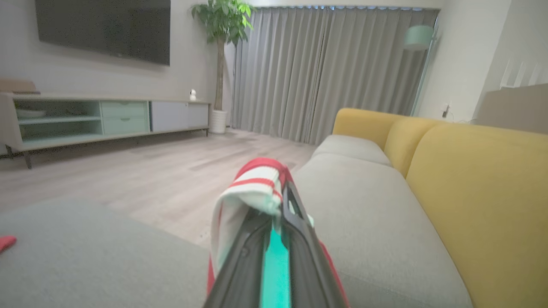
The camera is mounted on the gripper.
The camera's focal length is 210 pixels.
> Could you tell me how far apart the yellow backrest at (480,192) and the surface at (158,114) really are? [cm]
251.4 centimetres
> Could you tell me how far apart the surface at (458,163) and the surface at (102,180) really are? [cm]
192.6 centimetres
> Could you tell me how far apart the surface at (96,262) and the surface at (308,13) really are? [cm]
382.8 centimetres
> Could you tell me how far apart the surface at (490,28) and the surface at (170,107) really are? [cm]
275.4 centimetres
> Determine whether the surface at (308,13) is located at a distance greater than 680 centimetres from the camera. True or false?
false
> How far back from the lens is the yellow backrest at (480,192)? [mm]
548 millimetres
